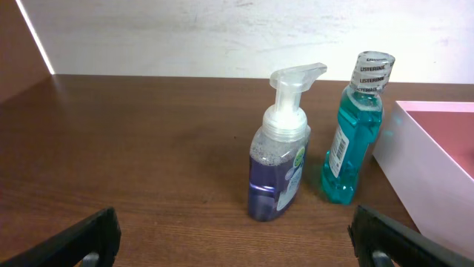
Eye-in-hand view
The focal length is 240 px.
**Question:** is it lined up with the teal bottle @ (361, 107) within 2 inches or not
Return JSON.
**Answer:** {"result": false}

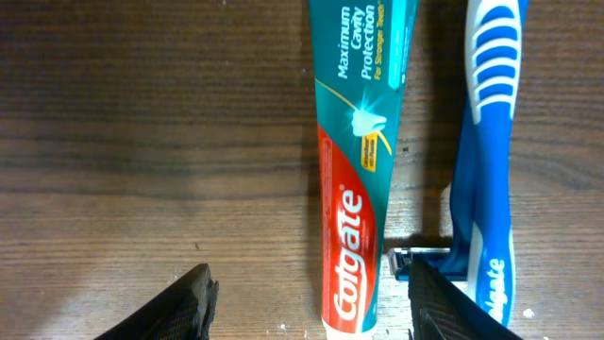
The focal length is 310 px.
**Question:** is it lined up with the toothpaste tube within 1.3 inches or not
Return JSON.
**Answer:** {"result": false}

